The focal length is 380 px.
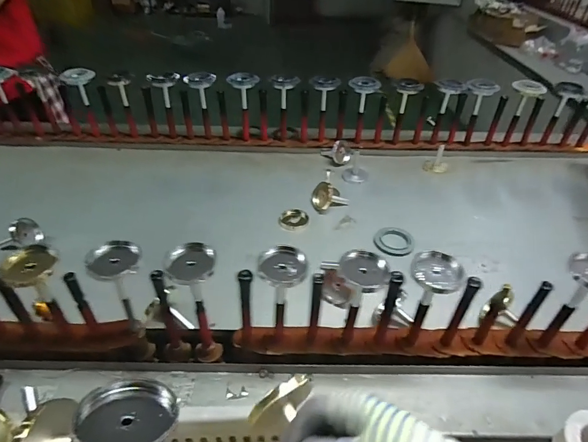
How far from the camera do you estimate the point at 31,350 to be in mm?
605

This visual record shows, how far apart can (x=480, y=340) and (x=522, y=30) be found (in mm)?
2465

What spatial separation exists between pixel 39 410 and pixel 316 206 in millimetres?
660

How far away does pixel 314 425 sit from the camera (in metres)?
0.315

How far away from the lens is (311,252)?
770mm

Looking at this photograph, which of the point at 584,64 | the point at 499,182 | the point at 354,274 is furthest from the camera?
the point at 584,64

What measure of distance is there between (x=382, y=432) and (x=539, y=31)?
8.885 feet

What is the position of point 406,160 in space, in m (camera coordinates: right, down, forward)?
(0.306, -0.166, 1.044)

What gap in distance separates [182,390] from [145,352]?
0.099 meters

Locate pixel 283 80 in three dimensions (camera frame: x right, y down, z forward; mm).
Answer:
(-26, -351, 960)

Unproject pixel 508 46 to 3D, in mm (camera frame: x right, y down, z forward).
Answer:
(1316, -1070, 2353)

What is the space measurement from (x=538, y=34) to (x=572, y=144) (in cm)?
163.0

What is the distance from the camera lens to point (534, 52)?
217.8 centimetres

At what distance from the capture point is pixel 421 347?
1.924ft

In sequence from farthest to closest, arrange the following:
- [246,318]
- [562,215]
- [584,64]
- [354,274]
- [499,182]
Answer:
[584,64], [499,182], [562,215], [246,318], [354,274]

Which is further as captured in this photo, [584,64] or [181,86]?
[584,64]

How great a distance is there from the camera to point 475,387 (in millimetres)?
560

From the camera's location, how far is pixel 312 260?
0.747m

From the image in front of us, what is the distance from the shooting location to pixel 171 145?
110.6 cm

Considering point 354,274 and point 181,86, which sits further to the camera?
point 181,86

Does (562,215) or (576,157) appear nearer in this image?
(562,215)

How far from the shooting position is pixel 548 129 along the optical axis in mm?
1015

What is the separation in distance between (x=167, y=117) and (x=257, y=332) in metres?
0.703
